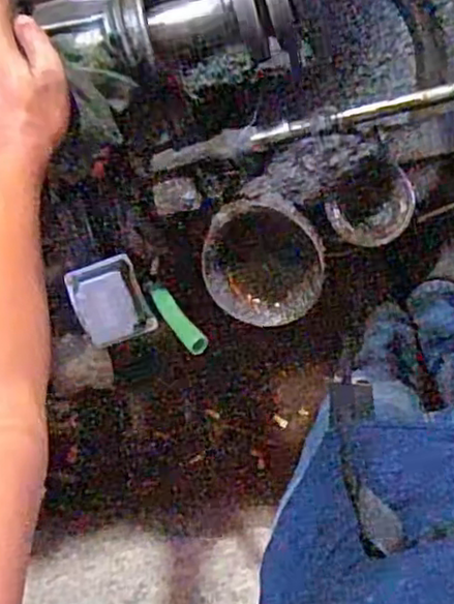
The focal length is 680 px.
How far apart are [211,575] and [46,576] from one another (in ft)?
1.048

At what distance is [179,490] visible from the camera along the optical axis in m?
1.390

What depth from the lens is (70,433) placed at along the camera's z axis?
1.360 m

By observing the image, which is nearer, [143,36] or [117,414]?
[143,36]

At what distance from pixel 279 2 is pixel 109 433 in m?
1.038

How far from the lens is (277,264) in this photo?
0.663m

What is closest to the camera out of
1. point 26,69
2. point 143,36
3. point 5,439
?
point 5,439

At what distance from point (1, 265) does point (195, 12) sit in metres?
0.283

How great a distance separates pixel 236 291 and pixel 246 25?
256 mm

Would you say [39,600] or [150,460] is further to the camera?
[150,460]

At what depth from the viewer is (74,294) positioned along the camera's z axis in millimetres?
696

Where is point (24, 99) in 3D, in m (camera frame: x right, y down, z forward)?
(-0.140, -0.140, 0.469)

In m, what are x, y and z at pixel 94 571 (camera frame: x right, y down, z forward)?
(-0.231, 0.472, 1.244)

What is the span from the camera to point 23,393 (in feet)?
1.085

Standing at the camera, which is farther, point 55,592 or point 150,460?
point 150,460

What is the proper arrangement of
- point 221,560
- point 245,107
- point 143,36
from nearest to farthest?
point 143,36, point 245,107, point 221,560

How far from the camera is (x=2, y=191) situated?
1.373 ft

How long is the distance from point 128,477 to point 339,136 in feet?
3.218

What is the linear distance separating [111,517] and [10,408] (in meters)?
1.128

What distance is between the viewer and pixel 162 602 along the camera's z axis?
110.5 cm

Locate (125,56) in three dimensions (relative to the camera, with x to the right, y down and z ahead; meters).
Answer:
(-0.079, -0.193, 0.527)

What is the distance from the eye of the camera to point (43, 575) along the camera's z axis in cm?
124.5

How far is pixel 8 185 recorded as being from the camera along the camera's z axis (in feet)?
1.388
